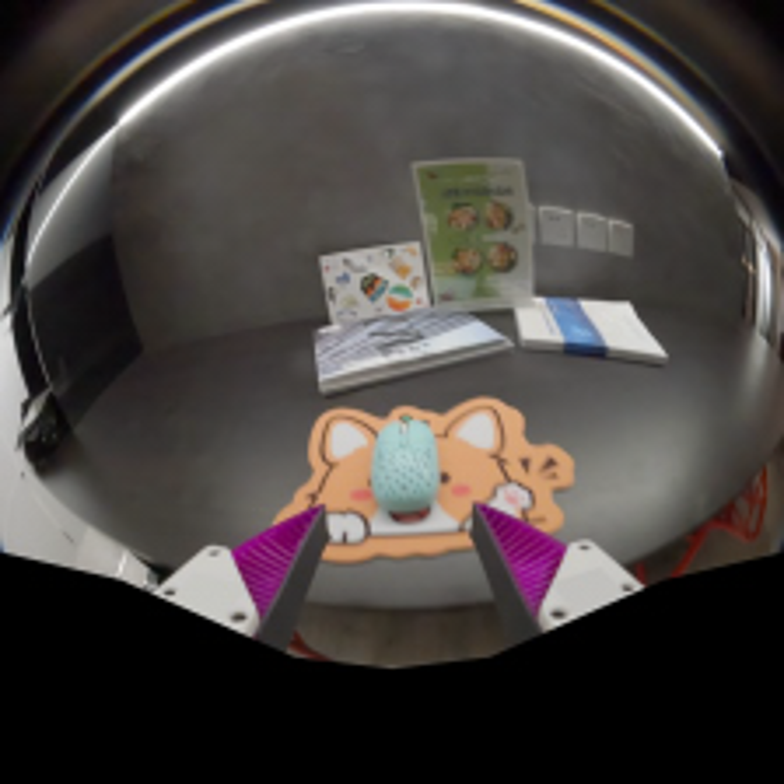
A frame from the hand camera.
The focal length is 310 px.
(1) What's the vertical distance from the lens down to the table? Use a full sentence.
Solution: The camera is 22.6 cm above the table.
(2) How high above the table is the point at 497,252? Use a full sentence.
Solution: The point at 497,252 is 13.1 cm above the table.
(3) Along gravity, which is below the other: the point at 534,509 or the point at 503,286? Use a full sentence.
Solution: The one that's lower is the point at 534,509.
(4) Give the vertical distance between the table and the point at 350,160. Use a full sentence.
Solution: Measured up from the table, the point at 350,160 is at 34.8 cm.
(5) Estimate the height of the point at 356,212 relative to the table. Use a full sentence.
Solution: The point at 356,212 is 22.7 cm above the table.
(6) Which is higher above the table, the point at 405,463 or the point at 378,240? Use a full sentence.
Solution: Of the point at 405,463 and the point at 378,240, the point at 378,240 is higher.
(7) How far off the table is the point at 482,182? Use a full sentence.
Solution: Measured up from the table, the point at 482,182 is at 27.3 cm.
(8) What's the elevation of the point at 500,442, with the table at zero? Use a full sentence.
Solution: Measured up from the table, the point at 500,442 is at 0.0 cm.
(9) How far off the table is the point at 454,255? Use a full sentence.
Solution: The point at 454,255 is 12.6 cm above the table.
